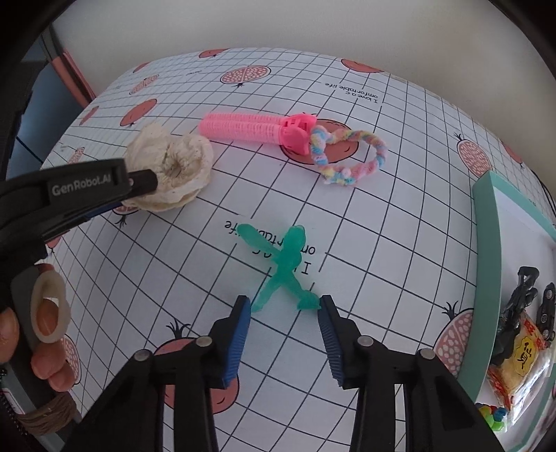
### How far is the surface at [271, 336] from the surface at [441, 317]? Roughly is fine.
It comes to 0.12 metres.

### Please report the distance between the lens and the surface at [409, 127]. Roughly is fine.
Somewhere near 0.17 metres.

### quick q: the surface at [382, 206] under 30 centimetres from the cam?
Yes

